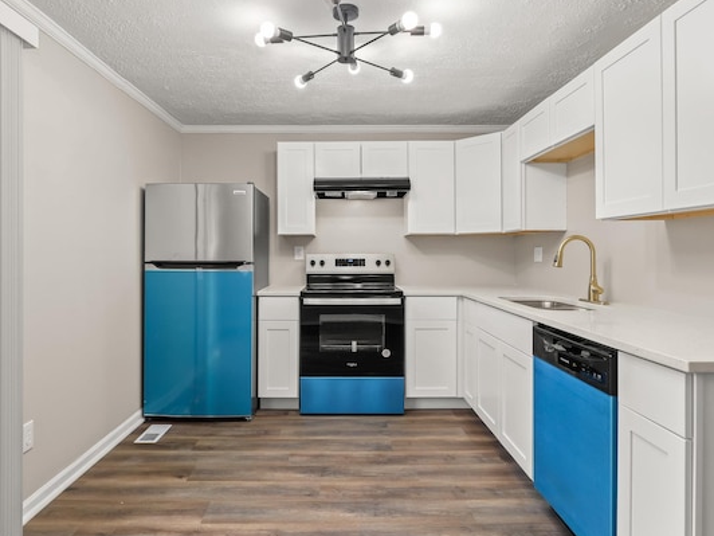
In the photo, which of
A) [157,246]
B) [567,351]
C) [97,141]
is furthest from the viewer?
[157,246]

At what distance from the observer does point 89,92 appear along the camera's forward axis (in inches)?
93.4

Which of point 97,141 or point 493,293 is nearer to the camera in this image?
point 97,141

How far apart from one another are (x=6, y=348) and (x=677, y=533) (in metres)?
2.32

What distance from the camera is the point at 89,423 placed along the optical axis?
242cm

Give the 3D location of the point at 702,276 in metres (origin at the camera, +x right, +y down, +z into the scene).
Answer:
(1.55, 0.03, 2.08)

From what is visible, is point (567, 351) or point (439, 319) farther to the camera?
point (439, 319)

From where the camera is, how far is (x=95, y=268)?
8.06ft

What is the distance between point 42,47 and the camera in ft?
6.46

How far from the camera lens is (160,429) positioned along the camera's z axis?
2951 millimetres

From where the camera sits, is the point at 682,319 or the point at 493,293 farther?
the point at 493,293

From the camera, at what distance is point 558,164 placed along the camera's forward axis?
3.16m

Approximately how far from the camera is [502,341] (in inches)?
102

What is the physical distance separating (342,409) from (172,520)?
147 centimetres

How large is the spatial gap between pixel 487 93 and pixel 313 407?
2.59m

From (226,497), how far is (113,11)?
93.7 inches

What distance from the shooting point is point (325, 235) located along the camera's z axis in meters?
3.94

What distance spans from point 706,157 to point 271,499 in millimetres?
2287

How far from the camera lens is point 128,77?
2.68m

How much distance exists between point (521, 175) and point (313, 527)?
2.56m

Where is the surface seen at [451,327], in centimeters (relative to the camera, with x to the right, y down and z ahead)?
(70, 44, 336)

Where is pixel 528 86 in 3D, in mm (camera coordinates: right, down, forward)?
(1160, -1240, 3021)

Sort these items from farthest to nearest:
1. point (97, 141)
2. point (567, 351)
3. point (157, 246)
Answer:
point (157, 246) → point (97, 141) → point (567, 351)
